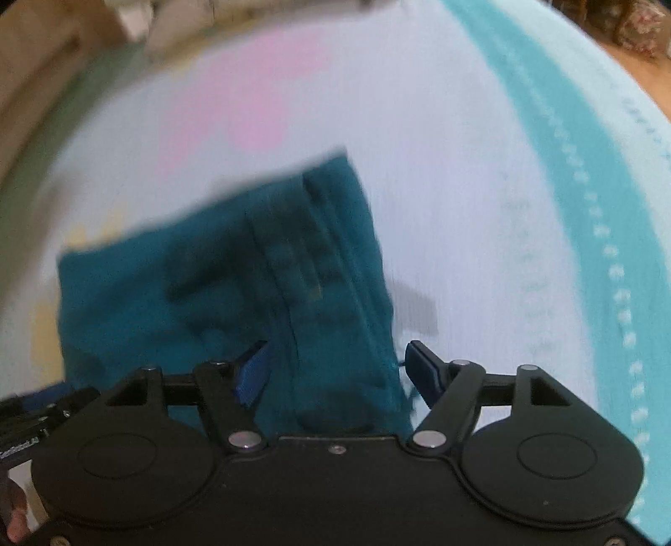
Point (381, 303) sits 17.4 cm from the camera.
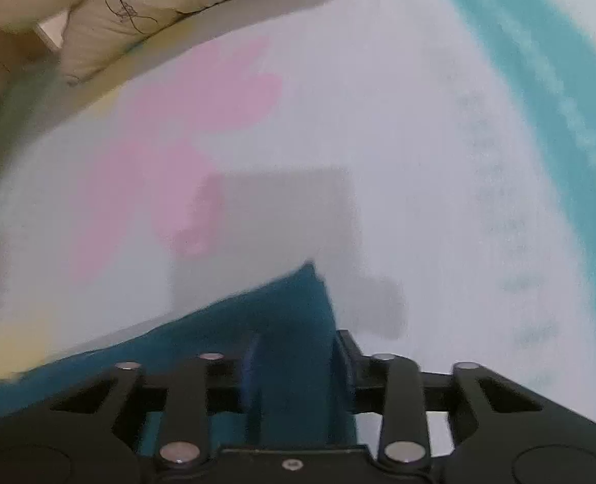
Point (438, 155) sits 21.1 cm from the camera.
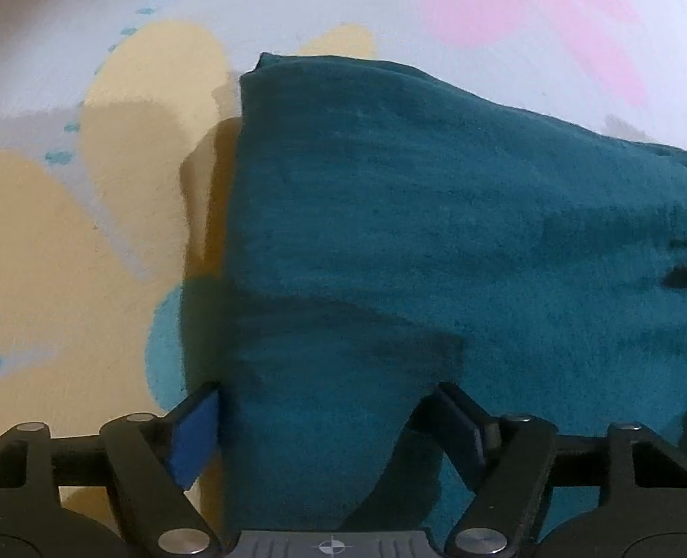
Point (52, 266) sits 15.7 cm from the camera.
